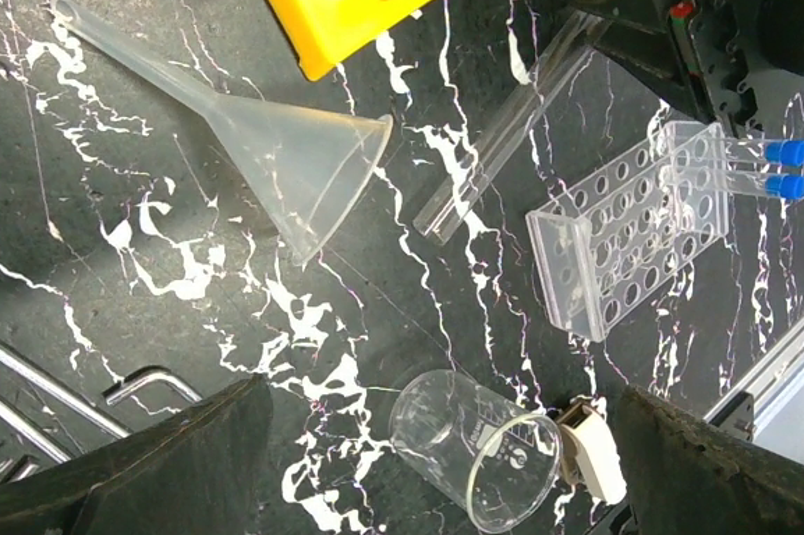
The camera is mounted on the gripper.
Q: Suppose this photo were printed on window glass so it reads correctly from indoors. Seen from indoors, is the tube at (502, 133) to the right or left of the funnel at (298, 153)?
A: Right.
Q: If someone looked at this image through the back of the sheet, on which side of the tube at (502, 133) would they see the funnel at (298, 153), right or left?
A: Right.
